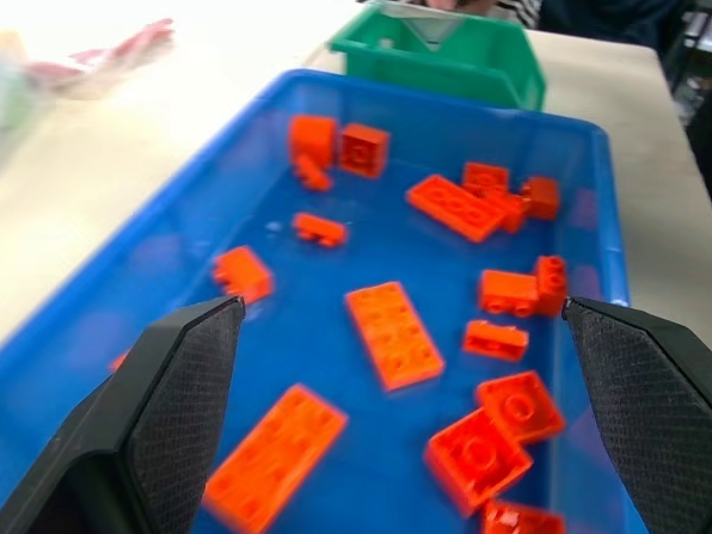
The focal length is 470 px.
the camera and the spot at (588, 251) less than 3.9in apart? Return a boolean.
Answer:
false
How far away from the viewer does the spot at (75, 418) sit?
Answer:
Approximately 6.1cm.
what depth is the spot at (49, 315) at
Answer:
About 18.5cm from the camera.
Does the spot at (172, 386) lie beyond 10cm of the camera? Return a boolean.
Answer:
false
